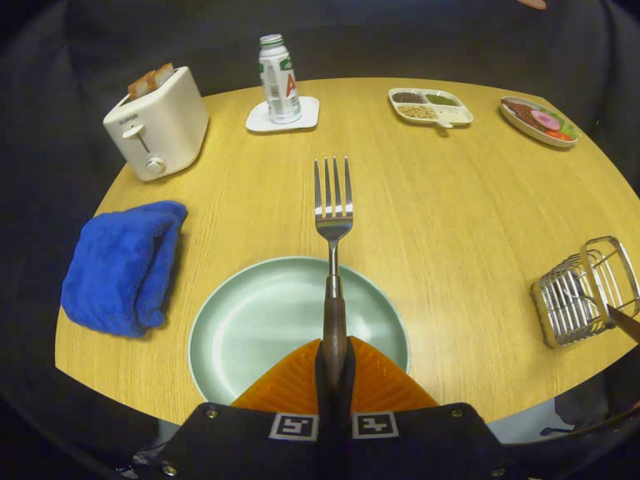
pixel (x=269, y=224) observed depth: 0.304 meters.
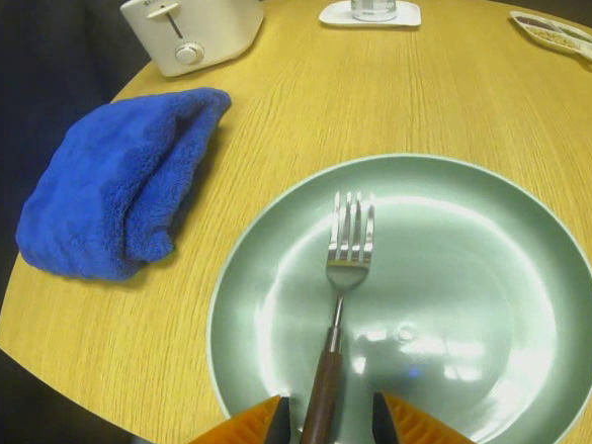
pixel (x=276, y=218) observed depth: 0.164 meters.
